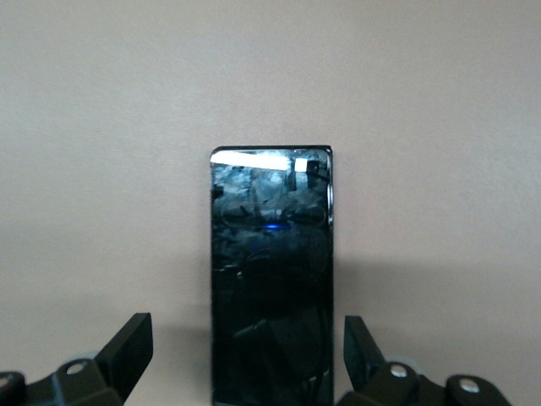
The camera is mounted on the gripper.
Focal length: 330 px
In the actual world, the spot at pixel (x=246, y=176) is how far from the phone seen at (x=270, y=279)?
62 mm.
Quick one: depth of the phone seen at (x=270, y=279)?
192 mm.
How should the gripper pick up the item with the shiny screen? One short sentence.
Grip it gently by its long side edges and avoid pressing on the screen.
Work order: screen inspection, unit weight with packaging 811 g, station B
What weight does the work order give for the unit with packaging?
811 g with packaging
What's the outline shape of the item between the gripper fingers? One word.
Rectangular
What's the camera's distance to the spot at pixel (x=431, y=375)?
202 mm.
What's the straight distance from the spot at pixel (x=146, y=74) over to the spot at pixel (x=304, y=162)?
115 mm.
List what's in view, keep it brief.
A phone, two black gripper fingers, plain light surface
